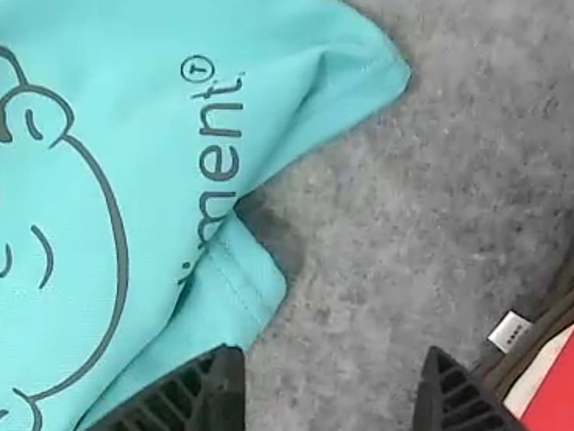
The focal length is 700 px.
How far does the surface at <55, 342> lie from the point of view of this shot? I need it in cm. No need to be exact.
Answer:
25 cm.
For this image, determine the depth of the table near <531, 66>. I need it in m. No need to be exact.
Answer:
0.26 m.
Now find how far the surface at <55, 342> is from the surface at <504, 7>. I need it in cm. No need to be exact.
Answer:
I'd say 20 cm.
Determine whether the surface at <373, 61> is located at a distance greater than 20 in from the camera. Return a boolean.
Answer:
False
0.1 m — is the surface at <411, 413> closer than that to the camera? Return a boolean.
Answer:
False
